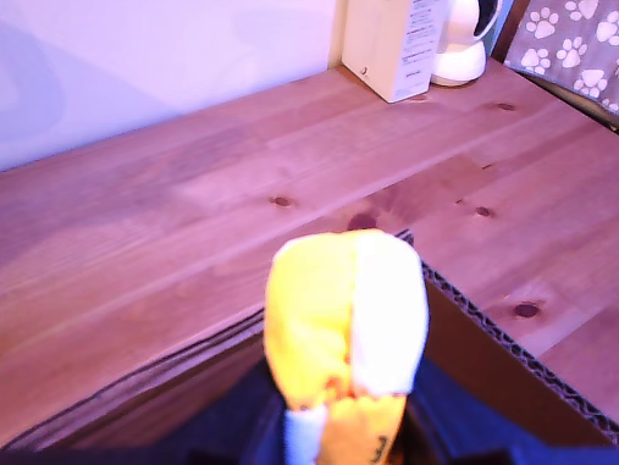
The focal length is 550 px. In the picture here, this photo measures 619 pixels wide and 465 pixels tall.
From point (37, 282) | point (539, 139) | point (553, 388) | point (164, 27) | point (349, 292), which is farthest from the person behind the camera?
point (539, 139)

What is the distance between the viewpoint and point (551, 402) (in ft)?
0.555

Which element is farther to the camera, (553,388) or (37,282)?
(37,282)

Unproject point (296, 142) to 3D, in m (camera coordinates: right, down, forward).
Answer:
(-0.013, -0.086, 0.520)

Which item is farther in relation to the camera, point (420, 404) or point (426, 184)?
point (426, 184)

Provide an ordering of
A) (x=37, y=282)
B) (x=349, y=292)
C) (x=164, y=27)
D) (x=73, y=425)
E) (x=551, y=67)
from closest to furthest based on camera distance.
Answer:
(x=349, y=292) < (x=73, y=425) < (x=37, y=282) < (x=164, y=27) < (x=551, y=67)

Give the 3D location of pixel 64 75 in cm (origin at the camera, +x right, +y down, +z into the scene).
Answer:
(-20.1, -12.9, 45.5)

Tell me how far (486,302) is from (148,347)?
0.238 m

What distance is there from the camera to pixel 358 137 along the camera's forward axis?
0.529 m

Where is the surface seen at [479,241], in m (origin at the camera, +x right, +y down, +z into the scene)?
(0.137, 0.007, 0.443)

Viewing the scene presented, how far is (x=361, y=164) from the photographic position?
50.2cm

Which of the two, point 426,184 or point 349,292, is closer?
point 349,292

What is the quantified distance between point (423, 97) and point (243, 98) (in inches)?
7.48

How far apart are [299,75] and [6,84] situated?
282 mm

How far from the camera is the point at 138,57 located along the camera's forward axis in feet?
1.578

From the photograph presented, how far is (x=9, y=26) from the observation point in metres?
0.409

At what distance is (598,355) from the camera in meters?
0.376

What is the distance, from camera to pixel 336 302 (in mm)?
88

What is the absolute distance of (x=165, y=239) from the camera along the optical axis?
42.7cm

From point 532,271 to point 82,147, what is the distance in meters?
0.398

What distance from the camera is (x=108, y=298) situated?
38.8 centimetres

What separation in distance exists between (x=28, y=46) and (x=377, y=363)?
17.25 inches

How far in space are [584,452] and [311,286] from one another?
0.154 ft
